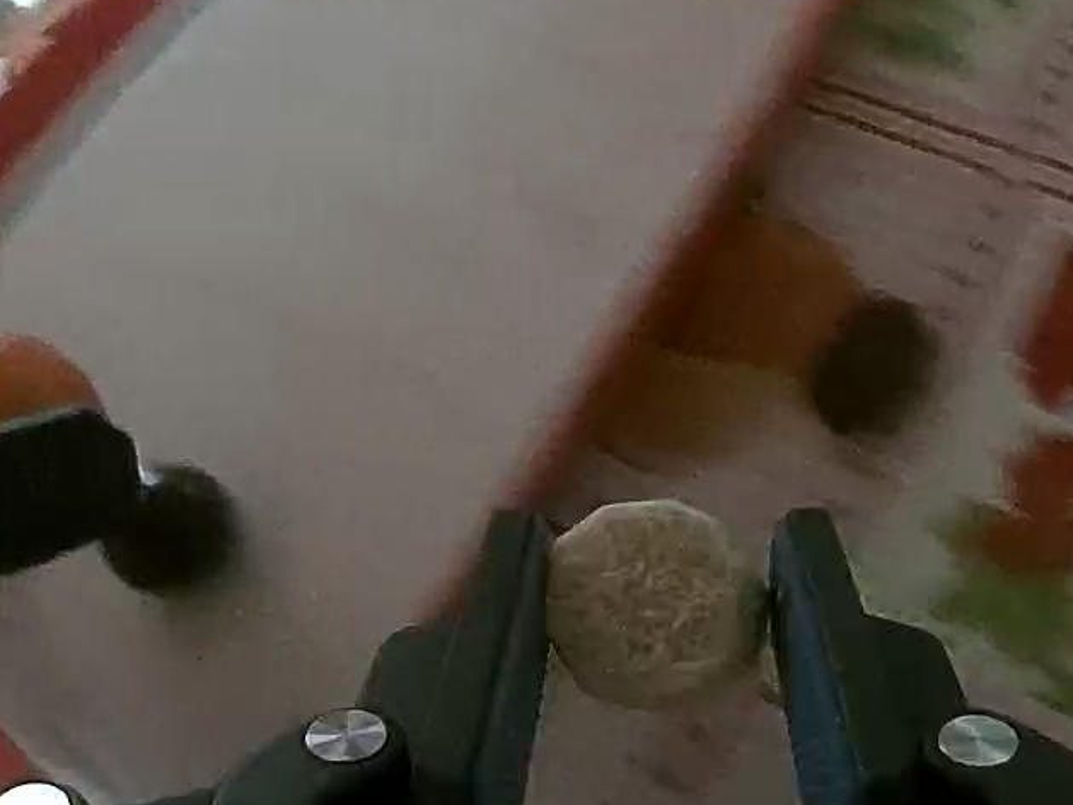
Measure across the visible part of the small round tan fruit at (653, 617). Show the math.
Real size ≈ 2.4 cm
Opposite edges: (653, 498), (653, 712)
Size in pixels = 712 − 498 = 214 px
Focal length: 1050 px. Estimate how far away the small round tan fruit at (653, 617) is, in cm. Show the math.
Depth = focal length × real size ÷ size in pixels = 1050 × 2.4 ÷ 214 = 11.8 cm
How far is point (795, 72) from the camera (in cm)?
21.7
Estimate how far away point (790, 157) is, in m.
0.23
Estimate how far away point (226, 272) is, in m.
0.24
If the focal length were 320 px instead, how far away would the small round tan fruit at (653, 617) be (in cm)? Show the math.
Depth = focal length × real size ÷ size in pixels = 320 × 2.4 ÷ 214 = 3.6 cm
